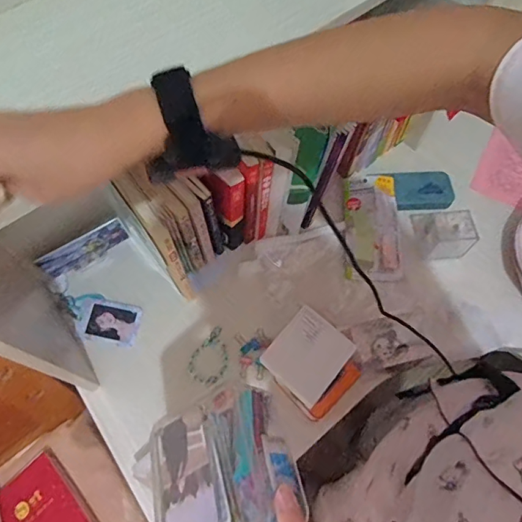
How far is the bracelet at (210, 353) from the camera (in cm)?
73.2
